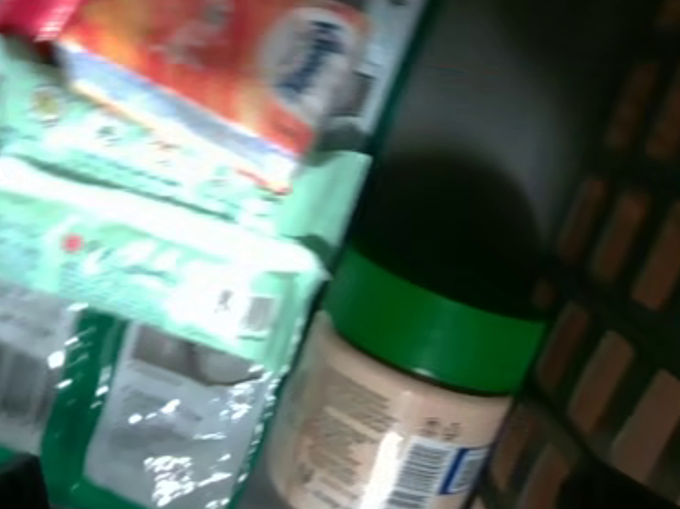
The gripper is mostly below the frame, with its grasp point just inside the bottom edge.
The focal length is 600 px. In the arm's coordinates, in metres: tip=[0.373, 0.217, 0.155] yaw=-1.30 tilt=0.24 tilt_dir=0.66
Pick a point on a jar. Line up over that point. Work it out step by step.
Jar: at (405, 379)
Spot straight below the gripper: (322, 321)
Error right in the image ~ 0.024 m
Error up in the image ~ -0.011 m
Image right, in the arm's axes = (cos(yaw), sin(yaw)) = (cos(-1.30), sin(-1.30)) = (0.267, -0.964)
Image up, in the arm's axes = (-sin(yaw), cos(yaw)) = (0.964, 0.267)
Move = error right * image right + error up * image up = 0.024 * (0.267, -0.964) + (-0.011) * (0.964, 0.267) = (-0.004, -0.026) m
New position = tip + move = (0.373, 0.217) + (-0.004, -0.026) = (0.369, 0.191) m
Length of the move = sqrt((-0.004)**2 + (-0.026)**2) = 0.026 m
Lined up before the move (within 0.02 m)? 0.026 >= 0.02, so no
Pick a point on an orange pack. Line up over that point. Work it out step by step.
Orange pack: at (206, 46)
Spot straight below the gripper: (322, 321)
Error right in the image ~ -0.033 m
Error up in the image ~ 0.079 m
Image right, in the arm's axes = (cos(yaw), sin(yaw)) = (cos(-1.30), sin(-1.30)) = (0.267, -0.964)
Image up, in the arm's axes = (-sin(yaw), cos(yaw)) = (0.964, 0.267)
Move = error right * image right + error up * image up = -0.033 * (0.267, -0.964) + 0.079 * (0.964, 0.267) = (0.067, 0.053) m
New position = tip + move = (0.373, 0.217) + (0.067, 0.053) = (0.440, 0.270) m
Length of the move = sqrt(0.067**2 + 0.053**2) = 0.085 m
Lined up before the move (within 0.02 m)? 0.085 >= 0.02, so no
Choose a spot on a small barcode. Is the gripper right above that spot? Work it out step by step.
Small barcode: at (13, 379)
Spot straight below the gripper: (322, 321)
Error right in the image ~ -0.129 m
Error up in the image ~ -0.044 m
Image right, in the arm's axes = (cos(yaw), sin(yaw)) = (cos(-1.30), sin(-1.30)) = (0.267, -0.964)
Image up, in the arm's axes = (-sin(yaw), cos(yaw)) = (0.964, 0.267)
Move = error right * image right + error up * image up = -0.129 * (0.267, -0.964) + (-0.044) * (0.964, 0.267) = (-0.077, 0.113) m
New position = tip + move = (0.373, 0.217) + (-0.077, 0.113) = (0.296, 0.330) m
Length of the move = sqrt((-0.077)**2 + 0.113**2) = 0.137 m
Lined up (within 0.02 m)? 0.137 >= 0.02, so no
